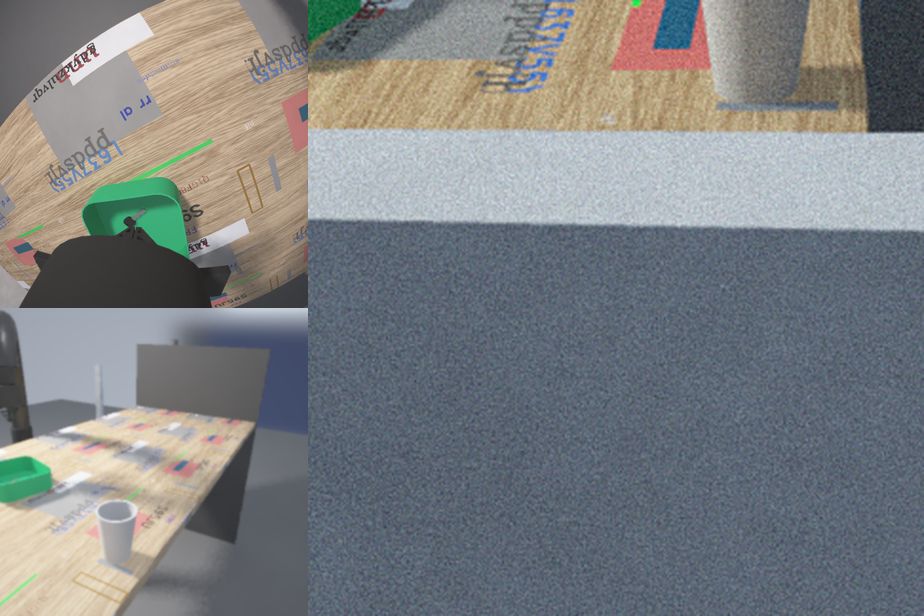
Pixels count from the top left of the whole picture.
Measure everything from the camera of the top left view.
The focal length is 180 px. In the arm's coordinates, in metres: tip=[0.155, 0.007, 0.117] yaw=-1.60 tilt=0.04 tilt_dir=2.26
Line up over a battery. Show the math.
Battery: pixel (239, 270)
Where the gripper would land: (151, 162)
Gap right in the image ≈ 0.200 m
Gap up in the image ≈ -0.255 m
Image right, in the arm's axes = (cos(yaw), sin(yaw)) = (cos(-1.60), sin(-1.60)) = (-0.029, -1.000)
Image up, in the arm's axes = (-sin(yaw), cos(yaw)) = (1.000, -0.029)
Move = gap right * image right + gap up * image up = 0.200 * (-0.029, -1.000) + (-0.255) * (1.000, -0.029) = (-0.261, -0.193) m
New position = tip + move = (0.155, 0.007) + (-0.261, -0.193) = (-0.106, -0.186) m
Distance to move = sqrt((-0.261)^2 + (-0.193)^2) = 0.325 m
Lined up already (within 0.02 m)? 0.325 >= 0.02, so no
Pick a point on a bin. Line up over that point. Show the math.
Bin: pixel (152, 220)
Where the gripper would land: (151, 162)
Gap right in the image ≈ 0.002 m
Gap up in the image ≈ -0.105 m
Image right, in the arm's axes = (cos(yaw), sin(yaw)) = (cos(-1.60), sin(-1.60)) = (-0.029, -1.000)
Image up, in the arm's axes = (-sin(yaw), cos(yaw)) = (1.000, -0.029)
Move = gap right * image right + gap up * image up = 0.002 * (-0.029, -1.000) + (-0.105) * (1.000, -0.029) = (-0.105, 0.001) m
New position = tip + move = (0.155, 0.007) + (-0.105, 0.001) = (0.050, 0.008) m
Distance to move = sqrt((-0.105)^2 + 0.001^2) = 0.105 m
Lined up already (within 0.02 m)? 0.105 >= 0.02, so no
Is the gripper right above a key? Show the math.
Key: pixel (132, 219)
Where the gripper would land: (151, 162)
Gap right in the image ≈ -0.032 m
Gap up in the image ≈ -0.102 m
Image right, in the arm's axes = (cos(yaw), sin(yaw)) = (cos(-1.60), sin(-1.60)) = (-0.029, -1.000)
Image up, in the arm's axes = (-sin(yaw), cos(yaw)) = (1.000, -0.029)
Move = gap right * image right + gap up * image up = -0.032 * (-0.029, -1.000) + (-0.102) * (1.000, -0.029) = (-0.101, 0.035) m
New position = tip + move = (0.155, 0.007) + (-0.101, 0.035) = (0.054, 0.042) m
Distance to move = sqrt((-0.101)^2 + 0.035^2) = 0.107 m
Lined up (within 0.02 m)? 0.107 >= 0.02, so no
